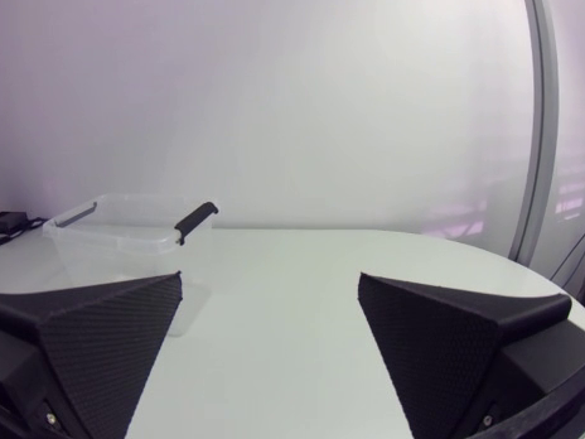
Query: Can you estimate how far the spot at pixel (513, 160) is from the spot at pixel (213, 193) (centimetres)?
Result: About 94.2 cm, straight-line.
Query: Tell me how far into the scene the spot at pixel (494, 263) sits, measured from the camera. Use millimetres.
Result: Roughly 564 mm from the viewpoint.
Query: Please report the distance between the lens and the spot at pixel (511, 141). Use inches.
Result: I'd say 26.9 in.
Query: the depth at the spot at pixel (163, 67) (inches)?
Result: Looks like 24.9 in.
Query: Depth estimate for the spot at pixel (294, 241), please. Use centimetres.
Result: Maybe 71.2 cm.
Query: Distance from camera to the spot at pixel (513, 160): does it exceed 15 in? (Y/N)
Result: Y
